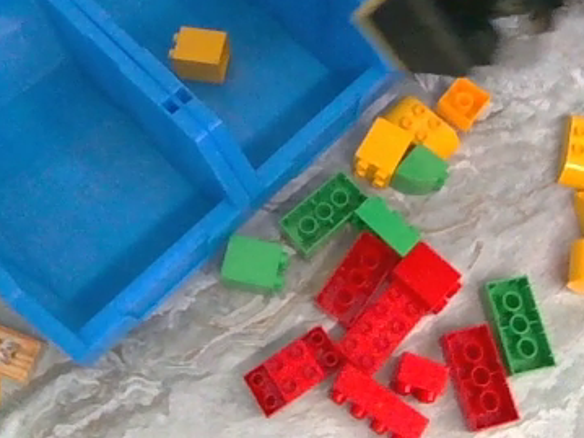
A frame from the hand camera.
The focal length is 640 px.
1. how much to move the arm left or right and up or down so it lines up with the red lego at column 394, row 417
Roughly is fine.
6 centimeters right and 27 centimeters down
2. fingertips—the studded red plastic brick at column 477, row 368 distance? Roughly is fine.
~38 centimeters
3. For the blue bin at column 87, row 173, what's the left/right correction for the gripper? Roughly is fine.
18 centimeters left
4. How far to go forward till I'm level with the blue bin at column 87, row 173? Roughly is fine.
~37 centimeters
